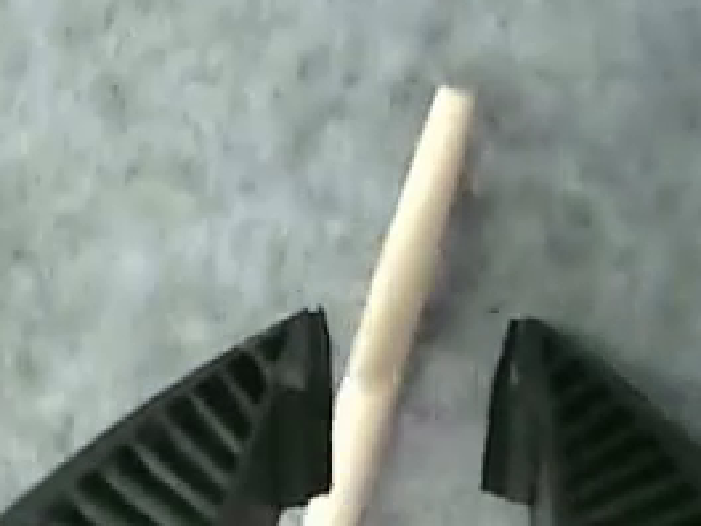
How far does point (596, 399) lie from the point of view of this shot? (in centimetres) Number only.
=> 11.4
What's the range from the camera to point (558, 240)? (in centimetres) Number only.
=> 12.2
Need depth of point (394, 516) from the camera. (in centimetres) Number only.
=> 13.5
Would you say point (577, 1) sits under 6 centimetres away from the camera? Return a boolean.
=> False
